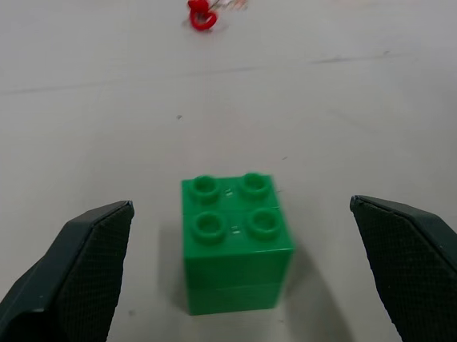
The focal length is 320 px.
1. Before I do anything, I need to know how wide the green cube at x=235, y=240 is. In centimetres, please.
around 3.3 centimetres
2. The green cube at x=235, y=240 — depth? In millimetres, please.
around 95 millimetres
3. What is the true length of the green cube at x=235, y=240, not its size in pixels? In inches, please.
around 1.9 inches
